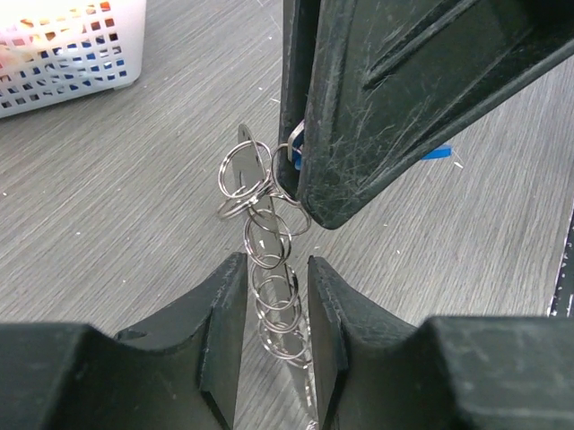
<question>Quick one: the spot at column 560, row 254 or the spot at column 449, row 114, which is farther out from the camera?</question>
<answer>the spot at column 560, row 254</answer>
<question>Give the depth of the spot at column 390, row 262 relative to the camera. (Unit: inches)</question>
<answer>approximately 10.9 inches</answer>
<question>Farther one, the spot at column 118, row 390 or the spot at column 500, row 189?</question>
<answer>the spot at column 500, row 189</answer>
